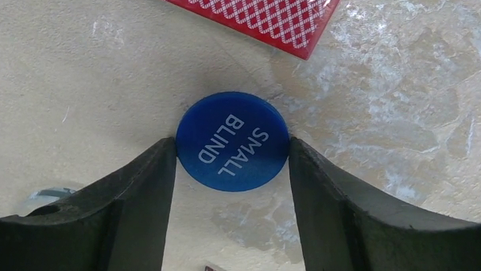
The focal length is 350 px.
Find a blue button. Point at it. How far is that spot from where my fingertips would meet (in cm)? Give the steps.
Where the fingertips would meet: at (230, 166), depth ≈ 14.8 cm
Blue button: at (231, 131), depth ≈ 13.8 cm
Forward = object depth - fingertip depth = 13.8 - 14.8 = -1.0 cm
Right of the fingertips ≈ 0.1 cm
Down from the fingertips ≈ -1.5 cm
Total distance = √(forward² + right² + down²) = √((-1.0)² + 0.1² + (-1.5)²) = 1.8 cm
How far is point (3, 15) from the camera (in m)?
0.129
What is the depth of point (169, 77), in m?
0.138
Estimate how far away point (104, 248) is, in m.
0.065
